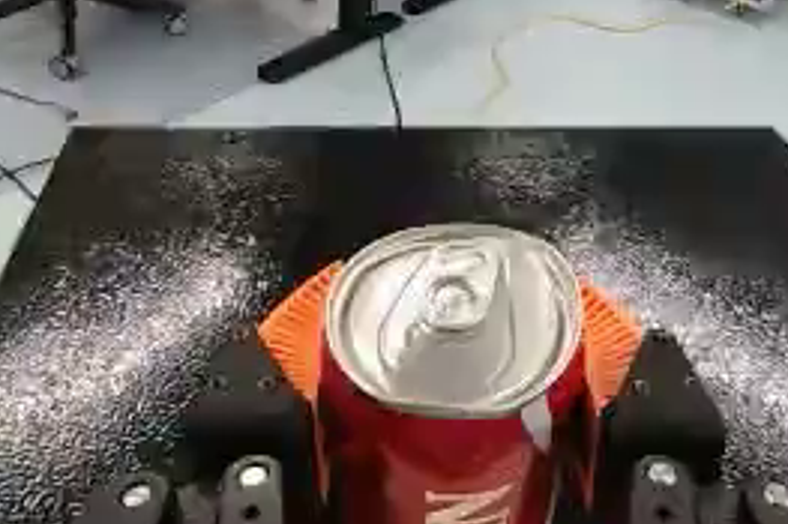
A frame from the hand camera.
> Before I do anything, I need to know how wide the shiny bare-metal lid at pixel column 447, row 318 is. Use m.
0.057 m.
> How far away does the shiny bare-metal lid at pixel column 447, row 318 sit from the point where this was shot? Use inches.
6.1 in.
